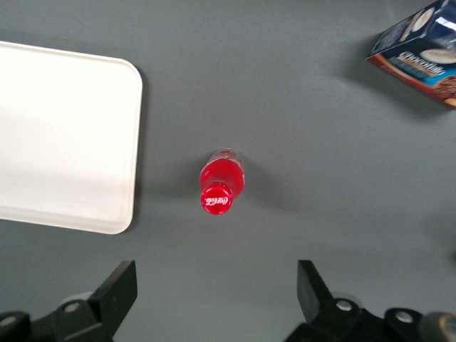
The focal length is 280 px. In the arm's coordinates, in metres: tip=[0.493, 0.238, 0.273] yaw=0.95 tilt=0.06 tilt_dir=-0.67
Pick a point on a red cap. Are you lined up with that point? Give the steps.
Red cap: at (216, 200)
Where the gripper would land: (221, 210)
Error right in the picture ≈ -0.003 m
Error up in the picture ≈ 0.010 m
Picture right, in the arm's axes = (cos(yaw), sin(yaw)) = (cos(0.95), sin(0.95)) = (0.582, 0.813)
Picture up, in the arm's axes = (-sin(yaw), cos(yaw)) = (-0.813, 0.582)
Move = error right · picture right + error up · picture up = -0.003 · (0.582, 0.813) + 0.010 · (-0.813, 0.582) = (-0.010, 0.003) m
Target = tip + move = (0.493, 0.238) + (-0.010, 0.003) = (0.483, 0.241) m
Length of the move = √((-0.010)² + 0.003²) = 0.010 m
Lined up (within 0.02 m)? 0.010 < 0.02, so yes
